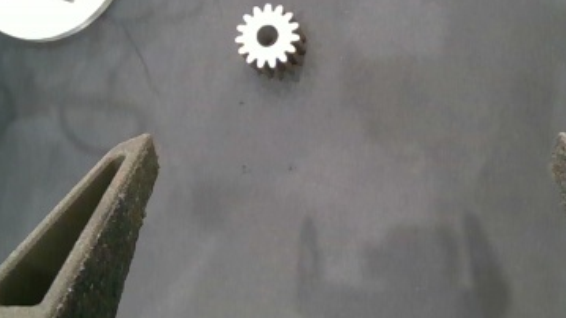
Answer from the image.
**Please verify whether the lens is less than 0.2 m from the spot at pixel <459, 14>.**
No

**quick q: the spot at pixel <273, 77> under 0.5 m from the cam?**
Yes

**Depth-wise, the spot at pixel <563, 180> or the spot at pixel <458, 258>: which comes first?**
spot at pixel <563, 180>

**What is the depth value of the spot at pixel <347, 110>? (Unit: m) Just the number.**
0.338

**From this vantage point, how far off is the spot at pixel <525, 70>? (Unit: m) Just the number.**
0.315

